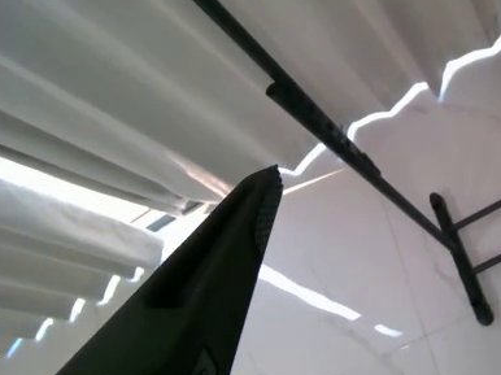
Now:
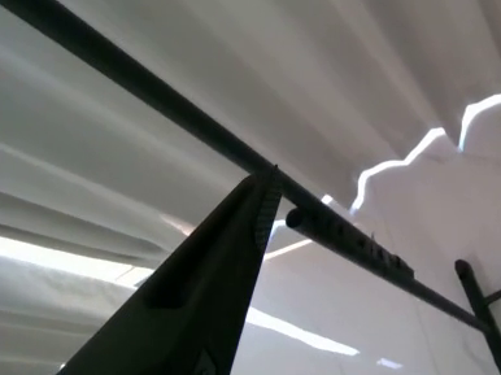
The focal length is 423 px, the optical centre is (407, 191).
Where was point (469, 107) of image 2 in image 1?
[450, 62]
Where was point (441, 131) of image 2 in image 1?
[425, 86]
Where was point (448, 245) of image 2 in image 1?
[424, 182]
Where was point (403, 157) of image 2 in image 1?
[388, 109]
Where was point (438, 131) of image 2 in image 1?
[421, 86]
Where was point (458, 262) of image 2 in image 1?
[432, 195]
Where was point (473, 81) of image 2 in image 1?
[451, 36]
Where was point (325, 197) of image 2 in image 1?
[318, 146]
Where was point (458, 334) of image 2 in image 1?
[430, 257]
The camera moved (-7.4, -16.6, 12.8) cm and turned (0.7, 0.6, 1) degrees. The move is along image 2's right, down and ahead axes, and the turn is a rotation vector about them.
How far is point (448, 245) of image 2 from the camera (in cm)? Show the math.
In image 1: (424, 182)
Lens distortion: small
Without the rotation = (424, 182) rotated by (-0.7, -0.6, -1) degrees = (419, 187)
Shift in y = 187 - 245 = -58 px
Pixels from centre = 187 - 191 = -4 px
Depth = (focal length * move down - pixels from centre * move ahead) / shift = (423 * (-16.6) - (-4) * 12.8) / (-58) = (-7021.8 - (-51.2)) / (-58) = -6970.6 / (-58) = 120.2 cm
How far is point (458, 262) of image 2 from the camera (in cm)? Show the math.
In image 1: (432, 195)
Lens distortion: small
Without the rotation = (432, 195) rotated by (-0.7, -0.6, -1) degrees = (428, 200)
Shift in y = 200 - 262 = -62 px
Pixels from centre = 200 - 191 = 9 px
Depth = (focal length * move down - pixels from centre * move ahead) / shift = (423 * (-16.6) - 9 * 12.8) / (-62) = (-7021.8 - 115.2) / (-62) = -7137 / (-62) = 115.1 cm
